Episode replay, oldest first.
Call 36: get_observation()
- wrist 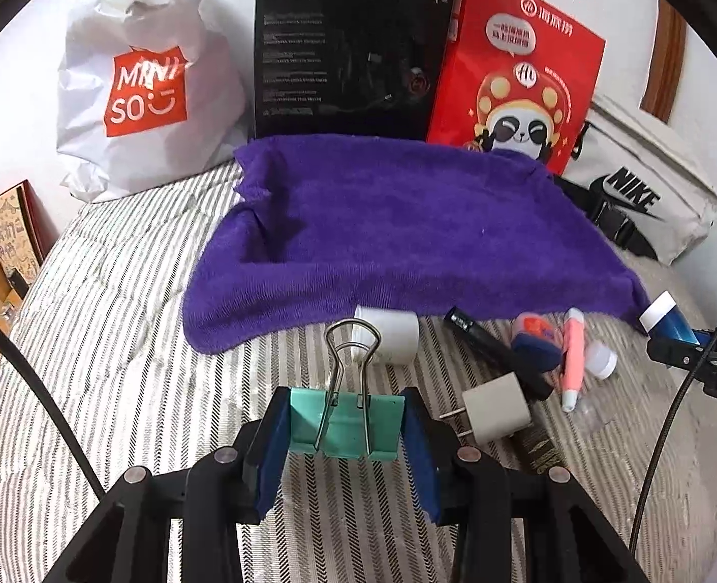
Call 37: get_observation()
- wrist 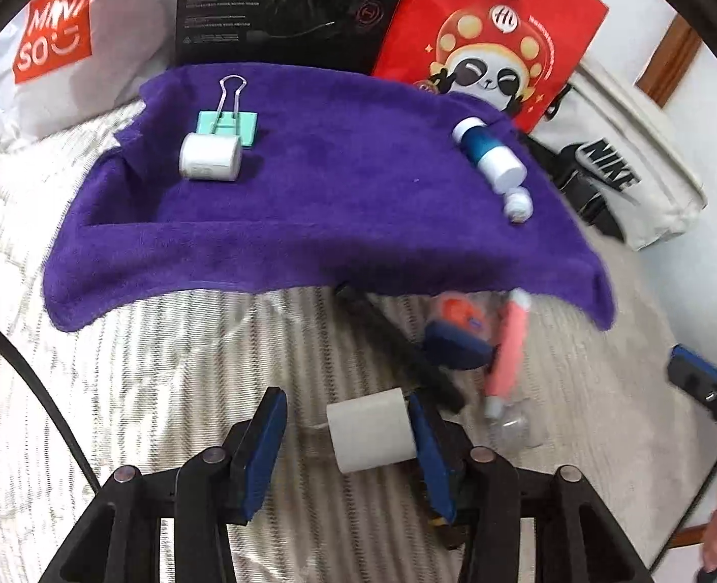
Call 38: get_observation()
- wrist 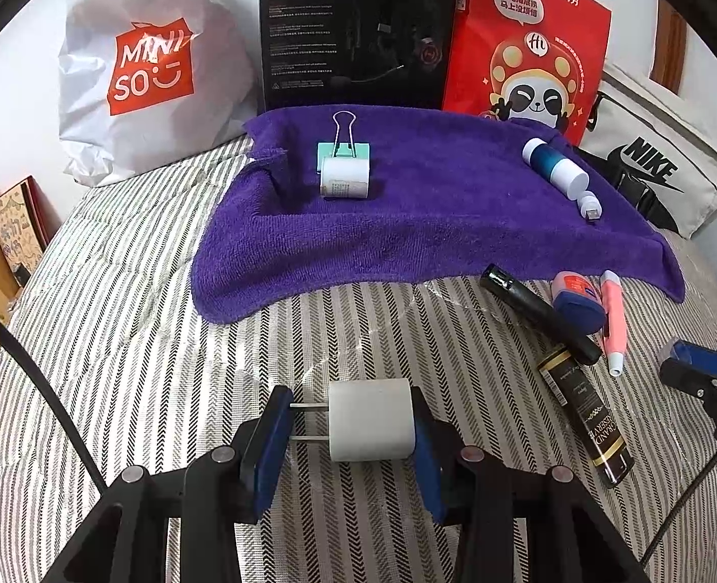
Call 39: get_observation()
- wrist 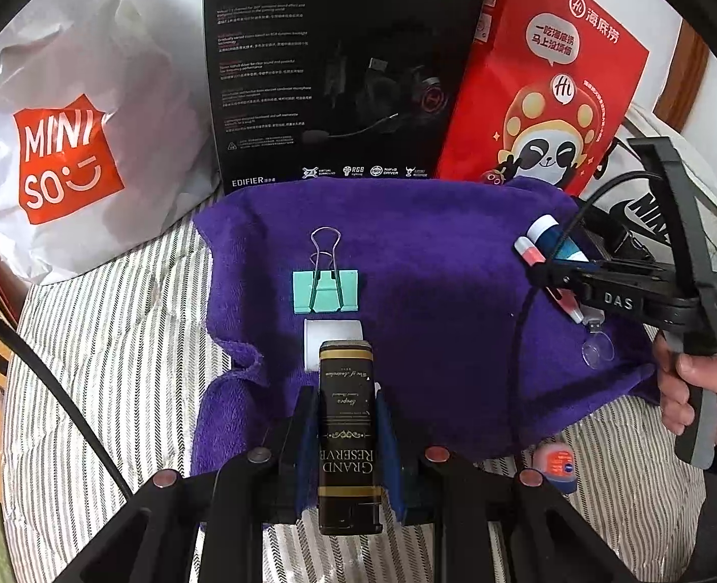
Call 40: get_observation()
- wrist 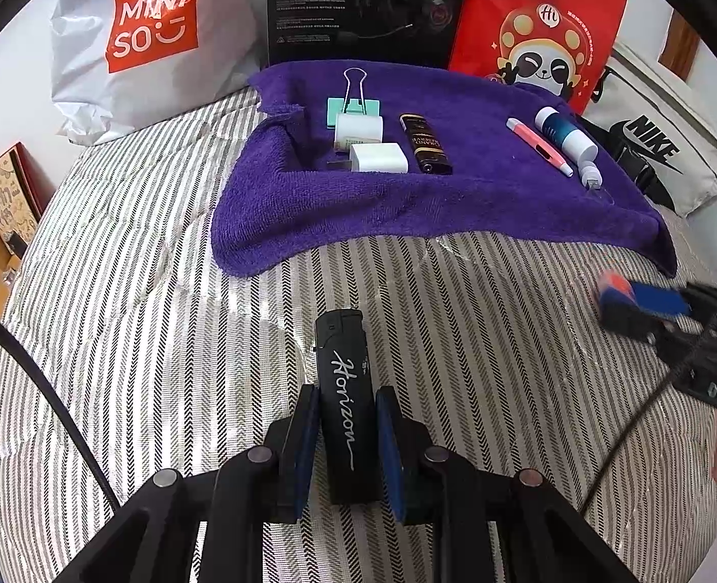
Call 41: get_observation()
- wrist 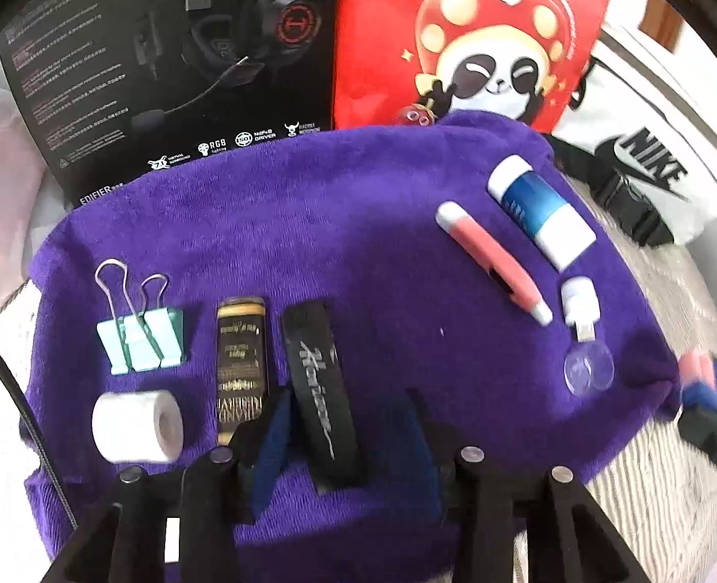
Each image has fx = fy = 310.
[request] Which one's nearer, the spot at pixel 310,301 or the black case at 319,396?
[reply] The nearer one is the black case at 319,396.
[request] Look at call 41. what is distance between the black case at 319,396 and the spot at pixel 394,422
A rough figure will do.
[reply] Best guess: 3 centimeters.
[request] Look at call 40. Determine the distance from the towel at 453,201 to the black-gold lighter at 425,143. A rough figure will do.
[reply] That's roughly 8 centimeters.
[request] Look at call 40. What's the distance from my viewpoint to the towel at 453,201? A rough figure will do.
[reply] Estimated at 15 centimeters.
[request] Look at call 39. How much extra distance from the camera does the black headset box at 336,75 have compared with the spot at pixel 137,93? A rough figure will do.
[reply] Close to 8 centimeters.
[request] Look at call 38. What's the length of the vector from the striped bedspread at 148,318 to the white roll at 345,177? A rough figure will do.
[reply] Straight line: 15 centimeters.
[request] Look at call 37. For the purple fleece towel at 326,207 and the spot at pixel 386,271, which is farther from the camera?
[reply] The purple fleece towel at 326,207 is further.
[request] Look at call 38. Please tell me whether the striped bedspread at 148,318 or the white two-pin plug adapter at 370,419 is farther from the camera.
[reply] The striped bedspread, I'd say.
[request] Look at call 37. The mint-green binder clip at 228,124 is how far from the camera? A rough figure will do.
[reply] Approximately 18 centimeters.
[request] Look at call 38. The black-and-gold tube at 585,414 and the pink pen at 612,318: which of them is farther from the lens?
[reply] I'd go with the pink pen.
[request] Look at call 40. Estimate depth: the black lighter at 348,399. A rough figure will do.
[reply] Roughly 11 centimeters from the viewpoint.
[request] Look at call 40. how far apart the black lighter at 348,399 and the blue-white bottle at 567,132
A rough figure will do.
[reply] They're about 33 centimeters apart.
